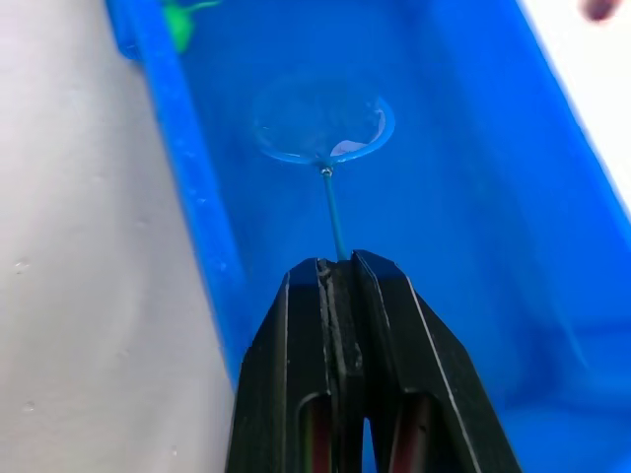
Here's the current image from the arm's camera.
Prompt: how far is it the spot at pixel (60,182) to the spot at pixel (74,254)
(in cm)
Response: approx. 3.6 cm

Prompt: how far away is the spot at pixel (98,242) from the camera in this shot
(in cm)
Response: approx. 17.8 cm

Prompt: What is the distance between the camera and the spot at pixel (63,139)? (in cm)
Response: approx. 18.5 cm

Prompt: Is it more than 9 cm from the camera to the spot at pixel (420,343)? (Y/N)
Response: N

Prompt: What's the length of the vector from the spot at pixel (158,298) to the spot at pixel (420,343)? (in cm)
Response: approx. 14.9 cm

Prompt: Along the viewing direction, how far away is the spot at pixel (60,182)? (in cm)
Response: approx. 18.0 cm

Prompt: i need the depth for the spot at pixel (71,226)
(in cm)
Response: approx. 17.7 cm

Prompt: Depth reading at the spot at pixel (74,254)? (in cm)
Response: approx. 17.4 cm

